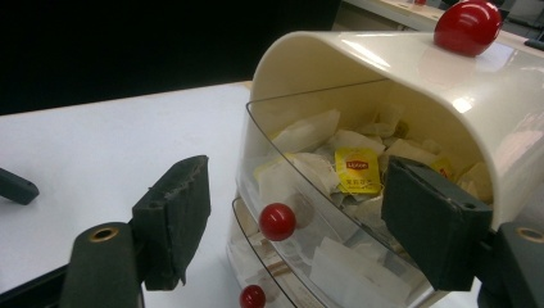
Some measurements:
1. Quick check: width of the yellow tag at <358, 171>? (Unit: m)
Around 0.03 metres, I'd say.
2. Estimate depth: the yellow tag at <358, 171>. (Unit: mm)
Estimated at 171 millimetres.
